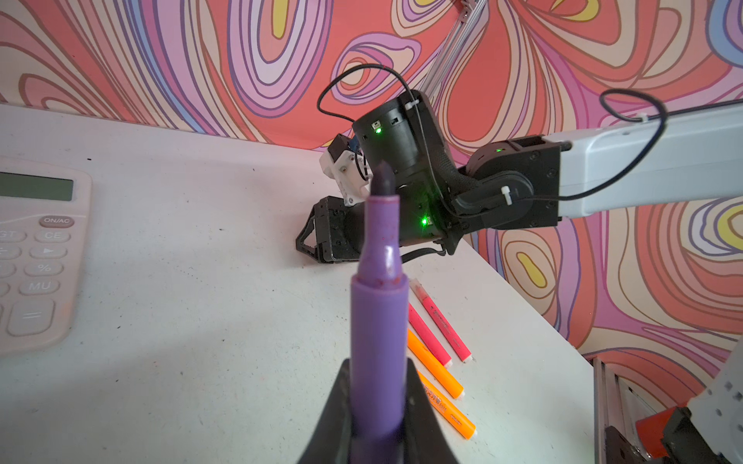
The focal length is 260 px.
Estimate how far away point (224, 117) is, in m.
0.49
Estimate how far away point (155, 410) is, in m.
0.18
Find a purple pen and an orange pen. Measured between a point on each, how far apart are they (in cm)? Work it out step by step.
Purple pen: at (380, 281), depth ≈ 5.9 cm
Orange pen: at (445, 377), depth ≈ 31.2 cm
Difference in the image plane ≈ 17.8 cm
Depth difference = 31.2 - 5.9 = 25.3 cm
Straight-line distance = √(difference in the image plane² + depth difference²) = √(17.8² + 25.3²) = 30.9 cm
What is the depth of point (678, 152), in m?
0.18
